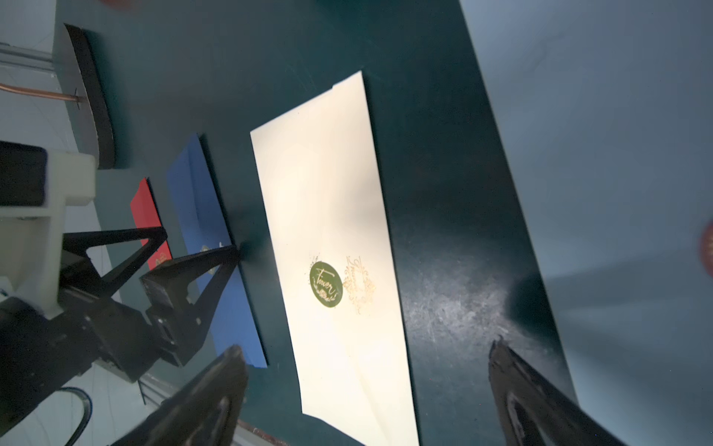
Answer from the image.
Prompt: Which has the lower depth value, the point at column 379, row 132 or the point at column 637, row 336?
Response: The point at column 637, row 336

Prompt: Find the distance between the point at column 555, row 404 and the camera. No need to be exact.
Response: Approximately 7 cm

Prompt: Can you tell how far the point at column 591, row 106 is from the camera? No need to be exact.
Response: Approximately 8 cm

